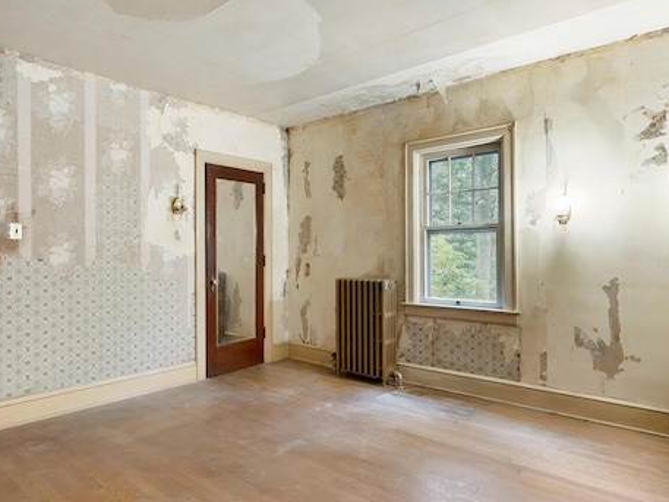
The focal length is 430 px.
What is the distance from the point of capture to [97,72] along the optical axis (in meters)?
3.57

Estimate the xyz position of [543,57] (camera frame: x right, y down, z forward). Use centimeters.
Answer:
(167, -157, 374)

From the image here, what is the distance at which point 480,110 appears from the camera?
4.10 metres

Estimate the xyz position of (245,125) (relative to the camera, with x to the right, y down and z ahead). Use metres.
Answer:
(-1.07, -1.48, 5.02)

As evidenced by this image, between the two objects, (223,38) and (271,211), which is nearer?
(223,38)

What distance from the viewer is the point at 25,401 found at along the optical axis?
312cm

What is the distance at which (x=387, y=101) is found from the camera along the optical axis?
465cm

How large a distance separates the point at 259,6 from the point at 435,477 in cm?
304

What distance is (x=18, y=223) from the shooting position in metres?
3.11

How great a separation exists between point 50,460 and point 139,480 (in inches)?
27.7

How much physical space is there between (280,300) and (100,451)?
9.54 feet

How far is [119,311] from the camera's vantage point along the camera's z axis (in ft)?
12.4

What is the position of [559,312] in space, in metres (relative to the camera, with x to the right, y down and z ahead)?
(1.79, 0.50, 3.72)

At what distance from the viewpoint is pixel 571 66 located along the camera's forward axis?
367 centimetres

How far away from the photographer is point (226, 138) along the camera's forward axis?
4791 millimetres

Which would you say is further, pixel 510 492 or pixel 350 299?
pixel 350 299

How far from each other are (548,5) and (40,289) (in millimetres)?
4149

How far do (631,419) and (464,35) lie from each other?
3.04 meters

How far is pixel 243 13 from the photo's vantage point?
9.10 ft

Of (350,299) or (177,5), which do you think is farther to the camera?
(350,299)

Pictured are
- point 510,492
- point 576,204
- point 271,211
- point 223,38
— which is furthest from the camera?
point 271,211

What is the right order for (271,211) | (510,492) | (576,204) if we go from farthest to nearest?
(271,211) > (576,204) > (510,492)

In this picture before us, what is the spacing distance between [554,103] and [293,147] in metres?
2.90
